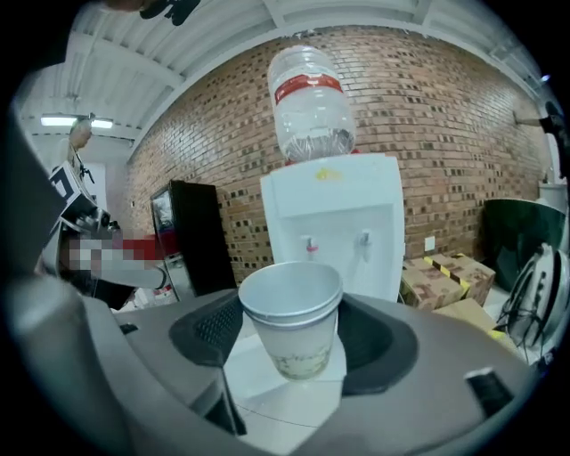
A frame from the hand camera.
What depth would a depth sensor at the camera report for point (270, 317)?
67 mm.
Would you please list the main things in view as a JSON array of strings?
["paper cups", "gripper", "water dispenser", "large water bottle", "brick wall", "cardboard boxes", "tall black cabinet", "backpack"]
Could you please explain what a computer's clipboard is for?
It temporarily holds copied or cut content so that it can be pasted elsewhere.
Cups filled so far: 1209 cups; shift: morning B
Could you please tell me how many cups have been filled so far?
So far, 1209 cups have been filled.
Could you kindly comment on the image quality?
Bright, slightly soft, with strong fisheye distortion.
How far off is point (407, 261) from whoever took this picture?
677 mm.
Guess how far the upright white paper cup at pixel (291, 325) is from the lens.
66 mm.
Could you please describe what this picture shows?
A wide-angle view shows a gripper around what look like nested paper cups in front of a white water dispenser, with a brick wall behind it.
